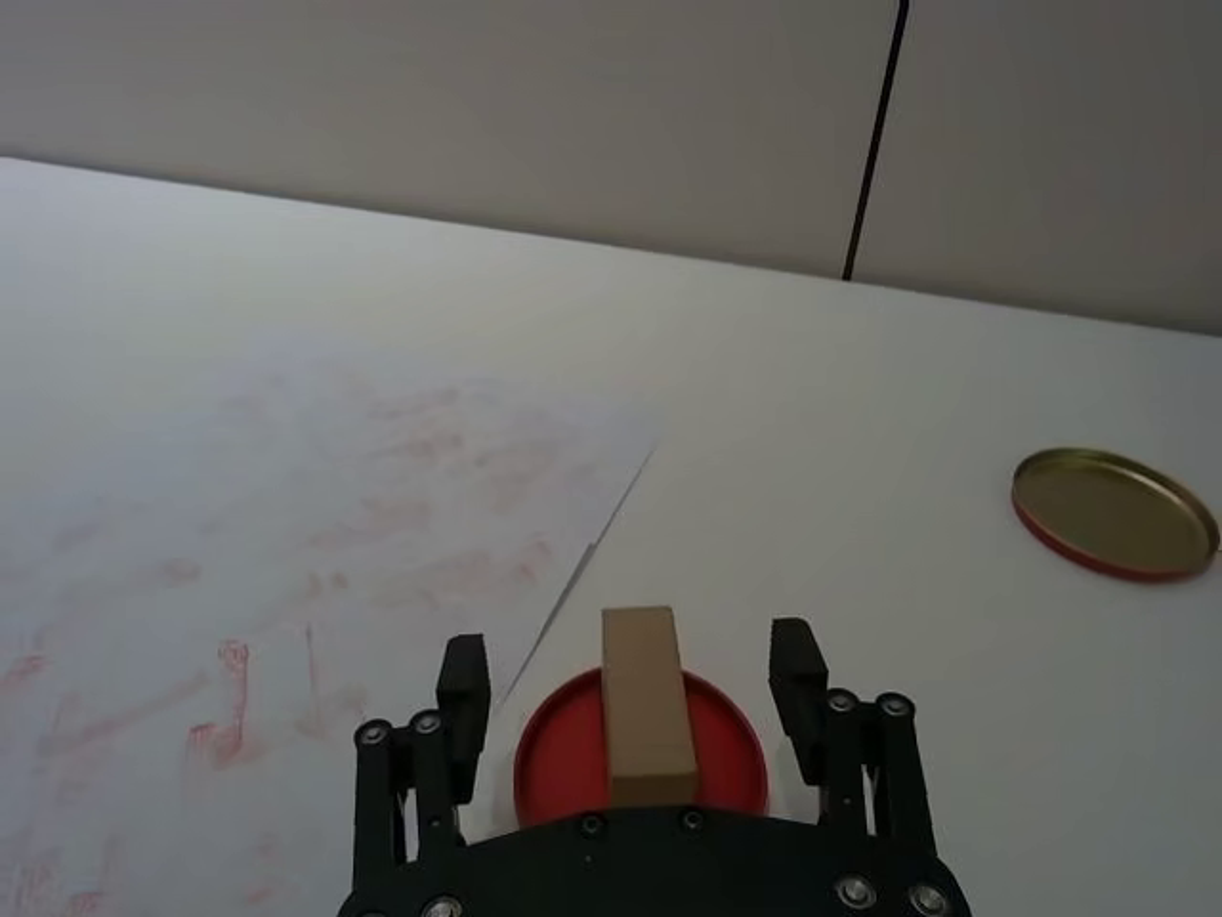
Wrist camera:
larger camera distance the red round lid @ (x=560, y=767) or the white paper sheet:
white paper sheet
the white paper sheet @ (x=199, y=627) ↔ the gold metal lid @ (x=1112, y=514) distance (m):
0.311
